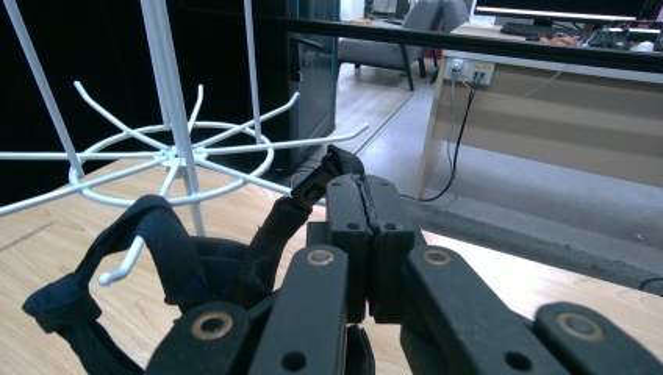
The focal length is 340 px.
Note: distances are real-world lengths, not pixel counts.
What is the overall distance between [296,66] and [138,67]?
2.006ft

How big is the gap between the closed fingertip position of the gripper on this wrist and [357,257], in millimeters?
34

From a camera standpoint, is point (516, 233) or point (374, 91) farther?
point (374, 91)

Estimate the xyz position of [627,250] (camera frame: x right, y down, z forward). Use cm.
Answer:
(123.0, 26.4, 139.5)

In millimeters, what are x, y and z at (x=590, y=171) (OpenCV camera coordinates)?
(982, -61, 1275)

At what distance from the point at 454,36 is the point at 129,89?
111.9 centimetres

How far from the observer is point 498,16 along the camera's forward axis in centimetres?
145.9

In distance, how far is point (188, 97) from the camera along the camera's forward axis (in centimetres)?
148.9

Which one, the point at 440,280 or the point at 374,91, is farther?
the point at 374,91

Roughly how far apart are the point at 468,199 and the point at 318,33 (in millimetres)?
1097

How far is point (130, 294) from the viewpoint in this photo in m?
0.351

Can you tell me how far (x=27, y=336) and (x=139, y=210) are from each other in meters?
0.307

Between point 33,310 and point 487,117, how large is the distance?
56.70 inches

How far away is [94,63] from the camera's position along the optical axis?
1.092 metres

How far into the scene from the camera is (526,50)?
2.777 ft

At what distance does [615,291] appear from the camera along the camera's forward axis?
373 millimetres

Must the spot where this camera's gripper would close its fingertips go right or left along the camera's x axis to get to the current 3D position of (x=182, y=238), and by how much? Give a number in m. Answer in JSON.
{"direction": "left", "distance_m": 0.067}

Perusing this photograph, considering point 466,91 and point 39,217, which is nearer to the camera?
point 39,217

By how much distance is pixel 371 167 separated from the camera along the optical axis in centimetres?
192.7

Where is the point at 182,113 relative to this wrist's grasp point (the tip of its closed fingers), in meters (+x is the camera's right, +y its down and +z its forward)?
(-0.082, -0.043, 0.054)

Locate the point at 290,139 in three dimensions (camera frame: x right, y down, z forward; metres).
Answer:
(-0.193, -0.226, 1.623)

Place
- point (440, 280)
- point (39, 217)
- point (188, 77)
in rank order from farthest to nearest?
point (188, 77) → point (39, 217) → point (440, 280)

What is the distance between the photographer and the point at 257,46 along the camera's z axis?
1.362 metres

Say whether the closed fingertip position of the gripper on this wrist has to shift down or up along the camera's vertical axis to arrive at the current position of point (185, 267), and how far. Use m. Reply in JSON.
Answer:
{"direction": "down", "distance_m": 0.026}

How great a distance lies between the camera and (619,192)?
175.6cm

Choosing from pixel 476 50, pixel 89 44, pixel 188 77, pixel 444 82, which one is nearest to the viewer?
pixel 476 50

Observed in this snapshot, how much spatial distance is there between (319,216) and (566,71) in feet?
3.688
